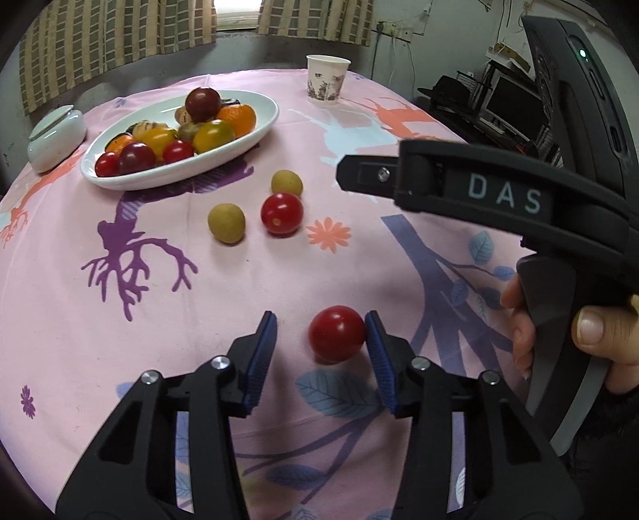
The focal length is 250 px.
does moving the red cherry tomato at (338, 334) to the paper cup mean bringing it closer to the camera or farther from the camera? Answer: farther
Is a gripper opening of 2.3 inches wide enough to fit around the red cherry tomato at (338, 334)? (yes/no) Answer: yes
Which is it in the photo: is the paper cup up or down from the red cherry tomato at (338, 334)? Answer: up
